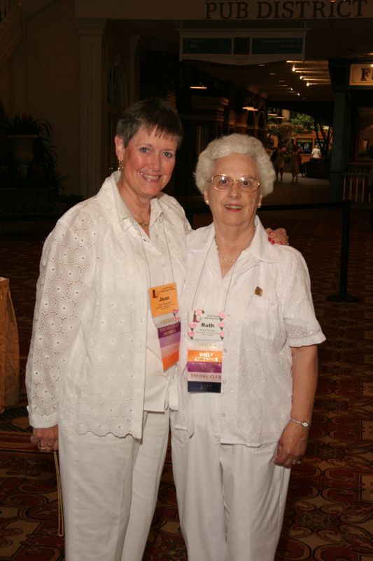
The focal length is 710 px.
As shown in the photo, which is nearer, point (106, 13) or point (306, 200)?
point (106, 13)

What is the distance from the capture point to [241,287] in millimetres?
2250

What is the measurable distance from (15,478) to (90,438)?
1766mm

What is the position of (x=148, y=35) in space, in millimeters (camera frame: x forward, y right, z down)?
(15680, -834, -5395)

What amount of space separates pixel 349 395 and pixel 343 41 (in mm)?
12433

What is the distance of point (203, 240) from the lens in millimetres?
2434

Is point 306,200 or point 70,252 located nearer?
point 70,252

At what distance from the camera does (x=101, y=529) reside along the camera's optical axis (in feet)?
7.56

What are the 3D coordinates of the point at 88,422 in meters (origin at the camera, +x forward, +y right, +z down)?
(2.24, -0.31, 0.45)

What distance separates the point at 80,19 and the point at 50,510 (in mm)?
11834

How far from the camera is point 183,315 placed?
7.47ft

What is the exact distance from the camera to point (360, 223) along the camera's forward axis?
17438 millimetres

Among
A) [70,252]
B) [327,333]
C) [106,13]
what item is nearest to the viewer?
[70,252]

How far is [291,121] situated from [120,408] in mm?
70817

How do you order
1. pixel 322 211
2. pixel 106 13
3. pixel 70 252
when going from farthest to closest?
pixel 322 211 → pixel 106 13 → pixel 70 252

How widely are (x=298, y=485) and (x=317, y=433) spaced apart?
2.44 ft

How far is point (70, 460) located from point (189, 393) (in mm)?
434

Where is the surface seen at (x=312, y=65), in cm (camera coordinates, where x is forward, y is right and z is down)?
(2219, 393, -669)

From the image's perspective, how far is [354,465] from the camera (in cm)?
408

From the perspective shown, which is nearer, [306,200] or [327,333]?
[327,333]

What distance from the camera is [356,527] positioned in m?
3.38

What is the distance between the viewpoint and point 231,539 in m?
2.29

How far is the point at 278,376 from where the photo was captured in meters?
2.27
